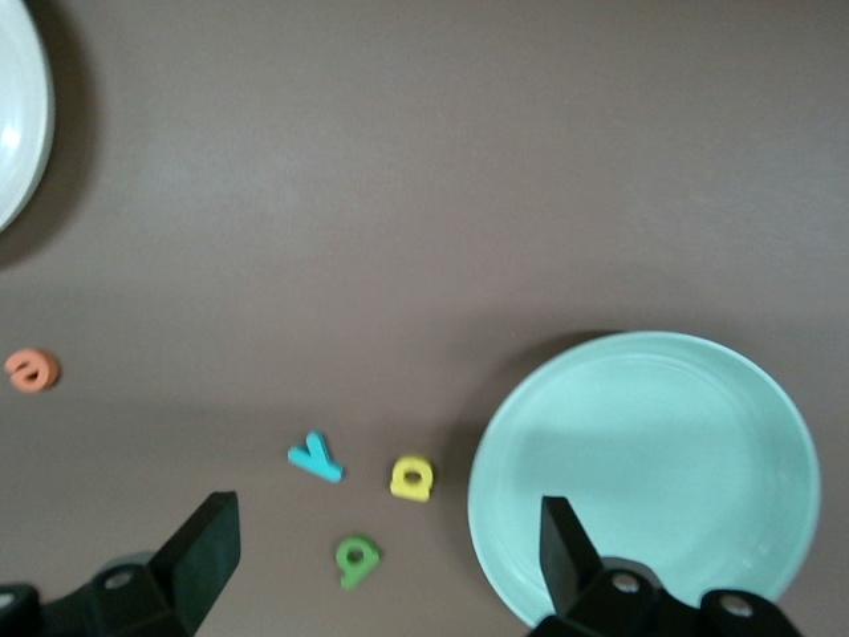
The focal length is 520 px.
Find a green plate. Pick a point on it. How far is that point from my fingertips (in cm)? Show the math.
Where the fingertips would meet: at (394, 507), depth: about 16.4 cm
Green plate: at (637, 465), depth: about 31.2 cm
Forward = object depth - fingertip depth = 31.2 - 16.4 = 14.8 cm
Right of the fingertips: about 13.9 cm
Down from the fingertips: about 2.8 cm
Straight-line distance = sqrt(forward^2 + right^2 + down^2) = sqrt(14.8^2 + 13.9^2 + 2.8^2) = 20.5 cm
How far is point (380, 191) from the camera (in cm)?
29.8
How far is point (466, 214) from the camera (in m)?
0.299
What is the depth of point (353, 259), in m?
0.304
